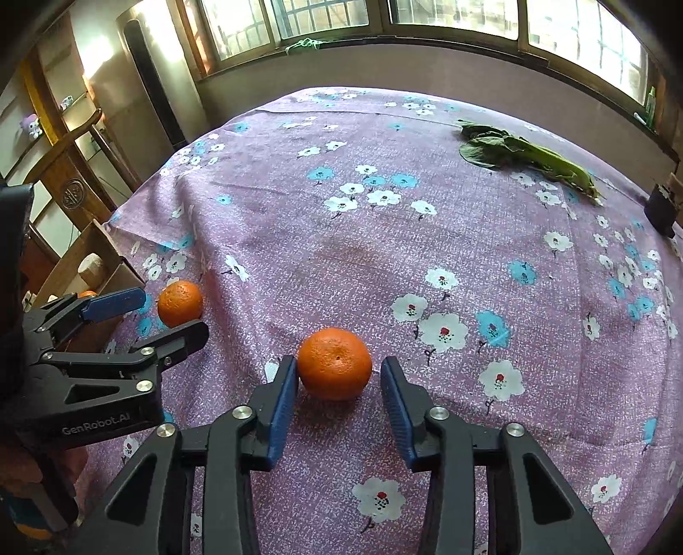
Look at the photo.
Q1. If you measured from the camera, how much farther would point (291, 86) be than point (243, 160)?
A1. 77.2cm

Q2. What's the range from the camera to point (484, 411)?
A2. 10.7cm

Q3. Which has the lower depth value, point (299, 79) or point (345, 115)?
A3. Point (345, 115)

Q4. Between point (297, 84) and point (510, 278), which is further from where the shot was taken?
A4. Point (297, 84)

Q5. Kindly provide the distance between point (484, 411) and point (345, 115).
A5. 40.9cm

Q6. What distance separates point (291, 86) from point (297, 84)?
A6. 4.5cm

